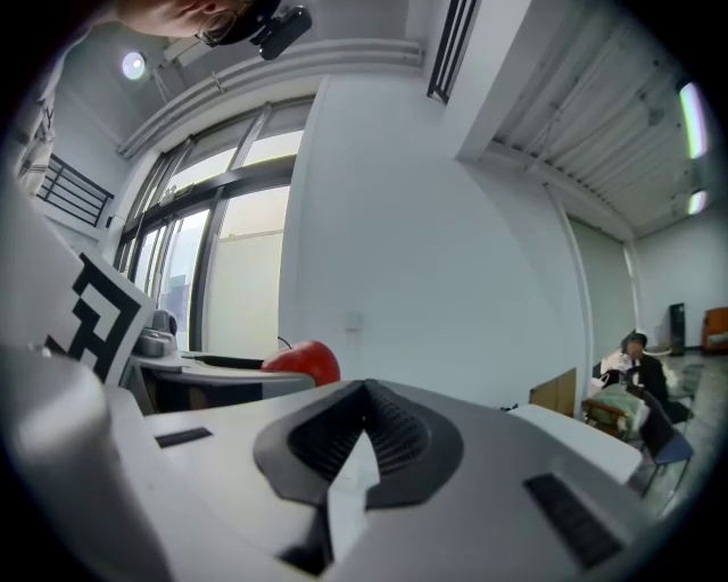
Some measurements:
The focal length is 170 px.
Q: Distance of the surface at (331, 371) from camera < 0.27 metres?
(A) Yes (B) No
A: (A) Yes
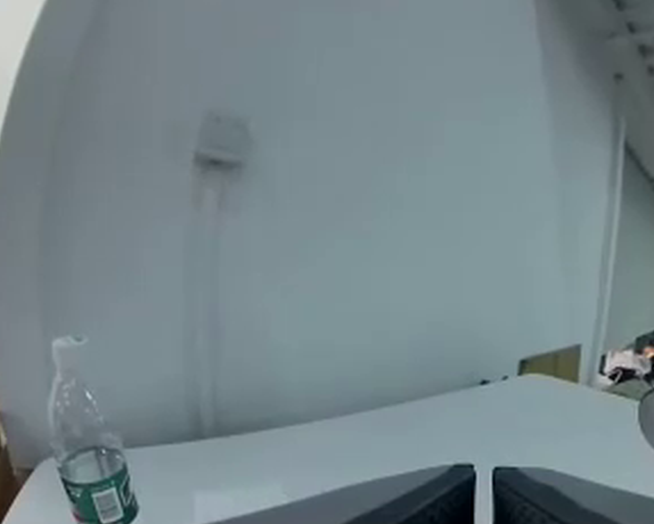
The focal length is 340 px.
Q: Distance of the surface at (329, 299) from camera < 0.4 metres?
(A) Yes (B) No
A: (B) No
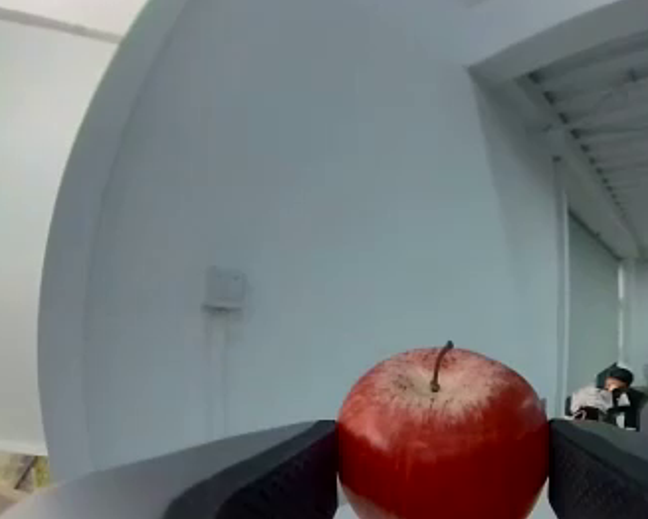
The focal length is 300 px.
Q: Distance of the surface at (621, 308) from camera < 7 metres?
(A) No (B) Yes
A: (B) Yes
